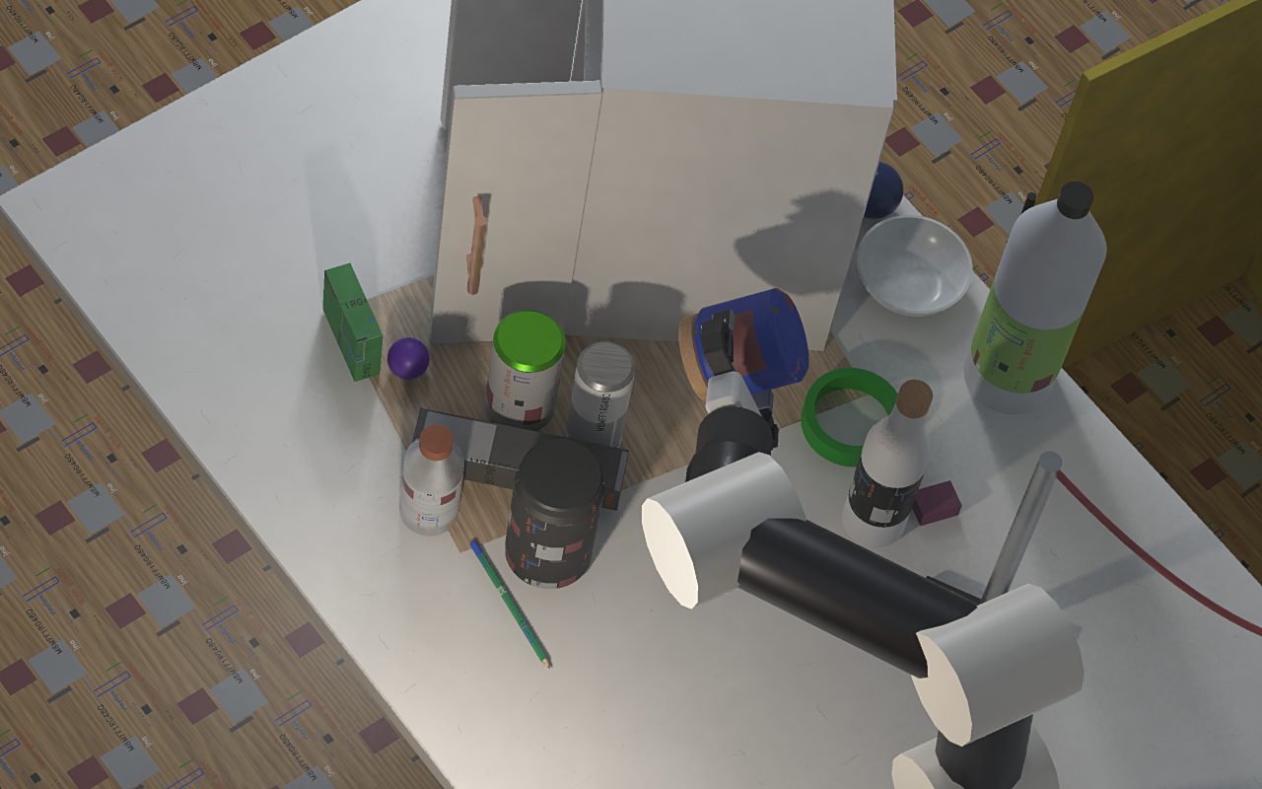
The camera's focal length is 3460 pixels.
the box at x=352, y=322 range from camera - 3.20m
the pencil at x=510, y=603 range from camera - 3.14m
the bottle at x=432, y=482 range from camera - 3.09m
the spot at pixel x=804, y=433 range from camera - 3.26m
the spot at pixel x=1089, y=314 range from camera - 4.32m
